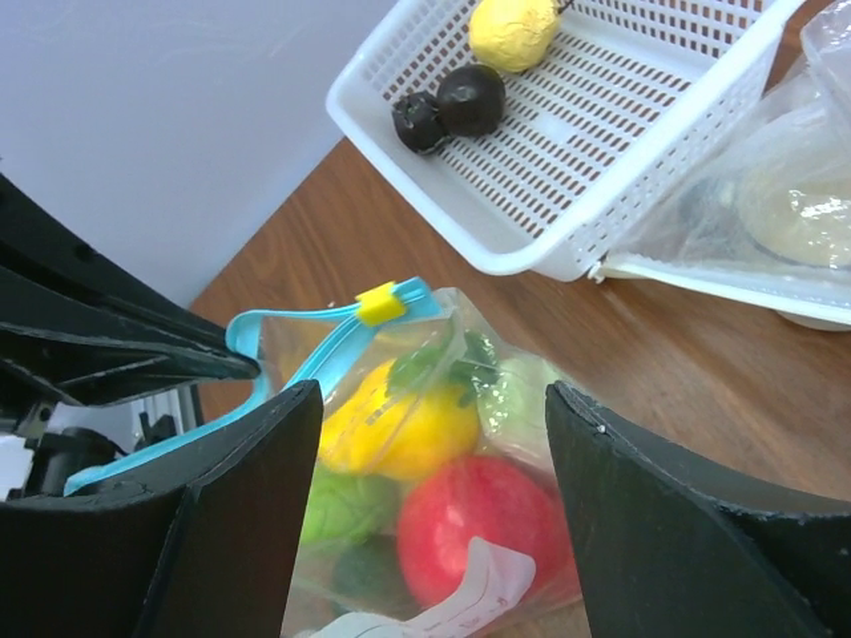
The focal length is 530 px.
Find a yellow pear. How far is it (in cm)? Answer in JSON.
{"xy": [512, 32], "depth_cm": 46.2}
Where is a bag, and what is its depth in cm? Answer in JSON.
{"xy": [435, 534], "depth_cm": 23.6}
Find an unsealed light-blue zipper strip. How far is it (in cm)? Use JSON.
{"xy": [341, 348], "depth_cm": 20.8}
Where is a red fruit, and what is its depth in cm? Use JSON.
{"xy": [480, 497], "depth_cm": 23.8}
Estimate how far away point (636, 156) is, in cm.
28.9
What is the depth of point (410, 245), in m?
0.524
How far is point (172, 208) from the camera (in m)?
0.674
